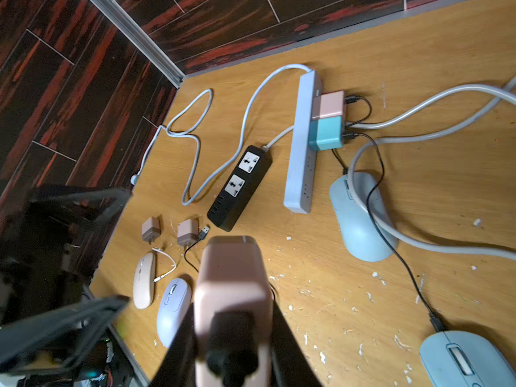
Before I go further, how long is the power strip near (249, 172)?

Around 158 millimeters

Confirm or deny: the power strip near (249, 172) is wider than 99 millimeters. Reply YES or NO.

NO

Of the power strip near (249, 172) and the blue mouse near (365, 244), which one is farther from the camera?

The power strip

